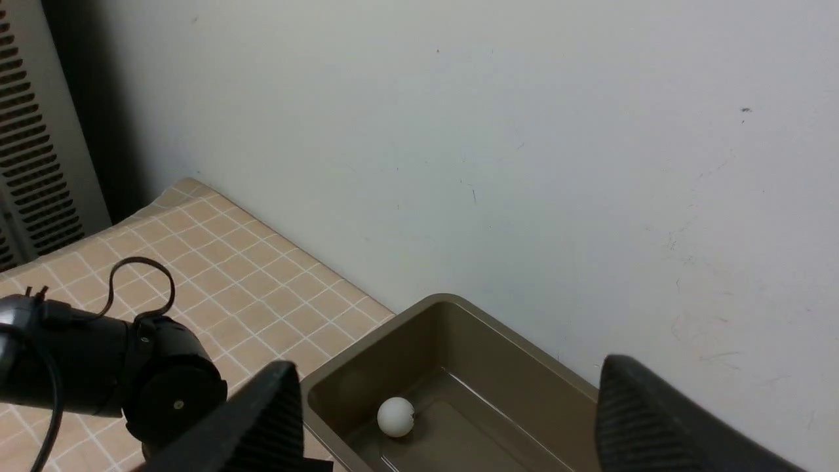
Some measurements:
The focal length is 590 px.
Find the depth of the ball. Round it.
Answer: about 24 inches
With the gripper opened to 0.6 inches, will the ball fit between the fingers?
Answer: nope
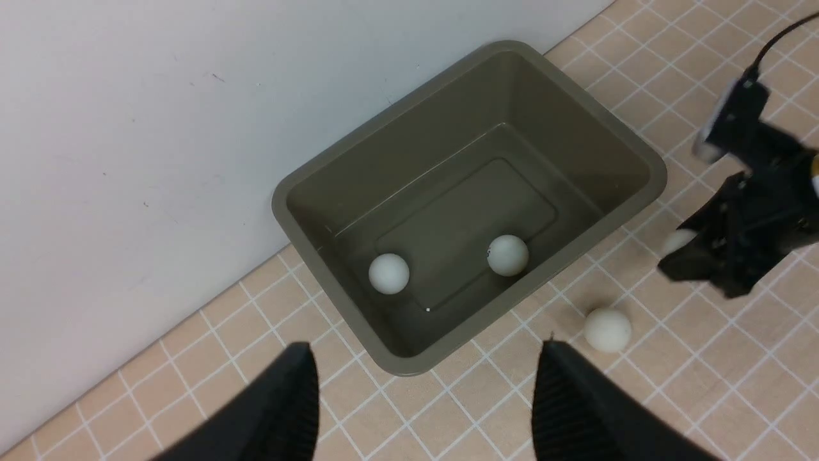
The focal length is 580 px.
Find the depth of the ball at pixel (388, 267). Round it.
Answer: about 21 inches
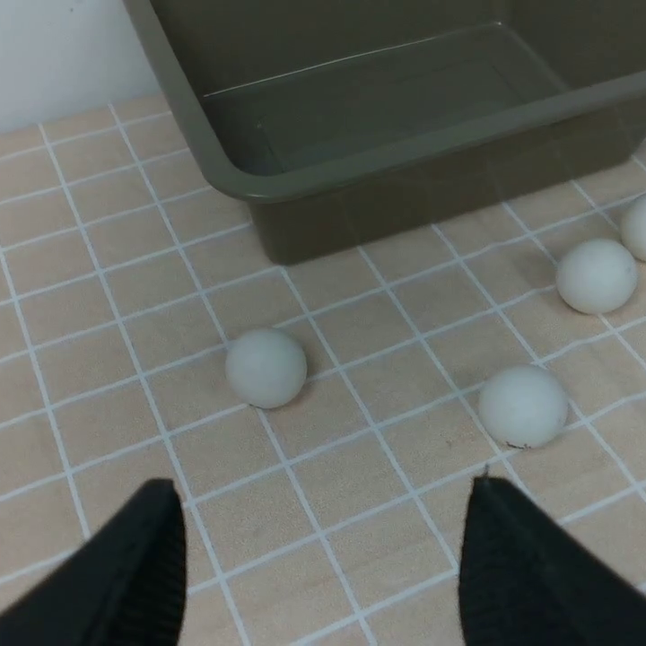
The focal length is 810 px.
Find the depth of the ball at pixel (264, 357). Round it.
Answer: about 15 inches
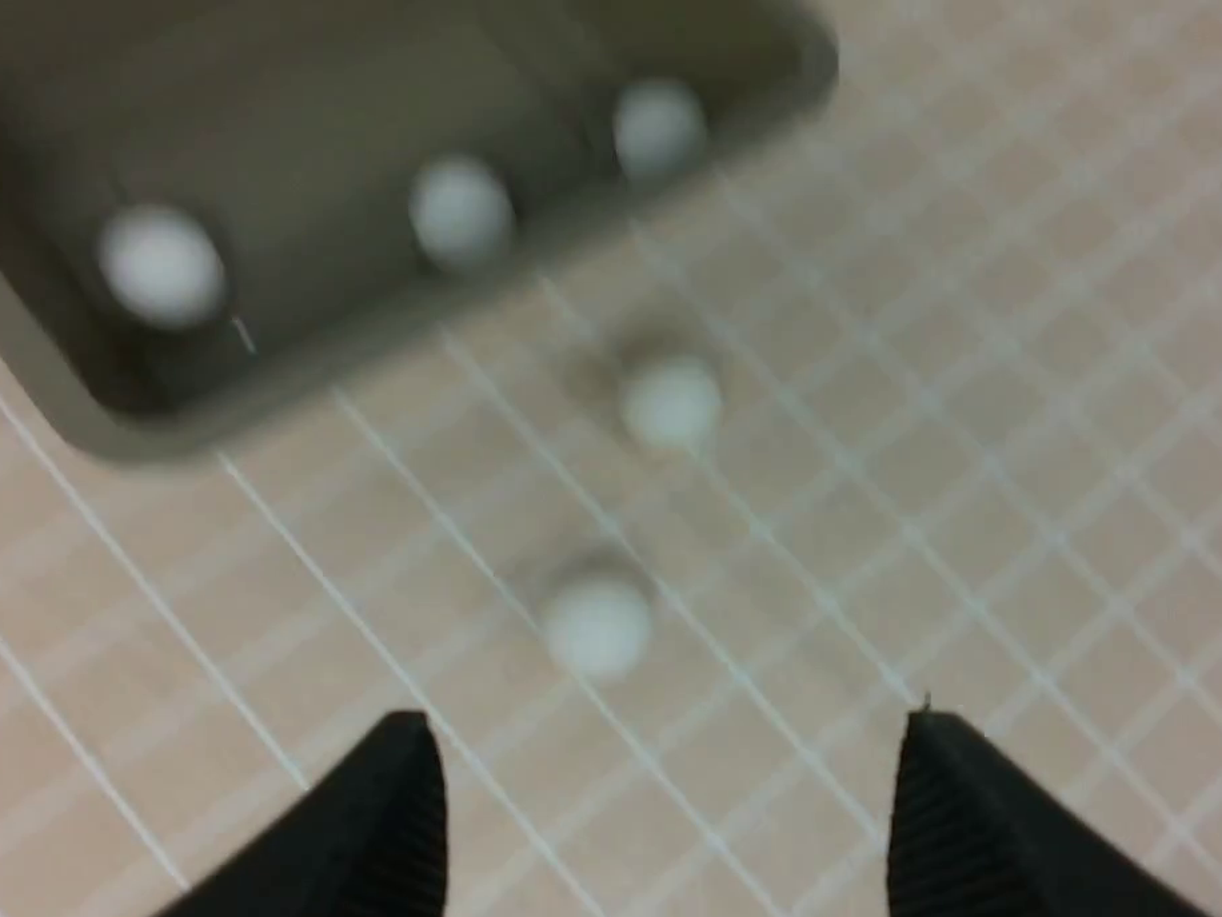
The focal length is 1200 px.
Find the depth of the ball at pixel (159, 262). Round it.
Answer: about 16 inches
